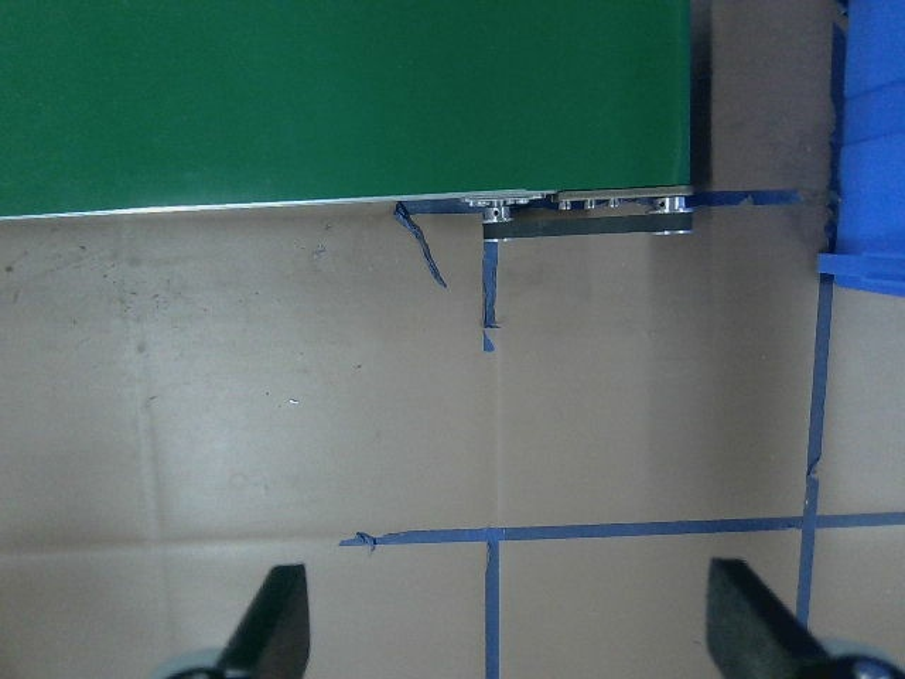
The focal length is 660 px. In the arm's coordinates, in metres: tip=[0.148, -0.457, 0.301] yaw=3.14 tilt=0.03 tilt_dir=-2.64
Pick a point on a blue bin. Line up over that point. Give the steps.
Blue bin: pixel (868, 258)
Spot straight below the gripper: (461, 379)
Error right in the picture ≈ 0.252 m
Error up in the picture ≈ 0.078 m
Picture right, in the arm's axes = (cos(yaw), sin(yaw)) = (cos(3.14), sin(3.14)) = (-1.000, 0.002)
Picture up, in the arm's axes = (-sin(yaw), cos(yaw)) = (-0.002, -1.000)
Move = error right × picture right + error up × picture up = 0.252 × (-1.000, 0.002) + 0.078 × (-0.002, -1.000) = (-0.252, -0.077) m
New position = tip + move = (0.148, -0.457) + (-0.252, -0.077) = (-0.104, -0.534) m
Distance to move = √((-0.252)² + (-0.077)²) = 0.264 m
Lined up to begin with (within 0.02 m)? 0.264 ≥ 0.02, so no
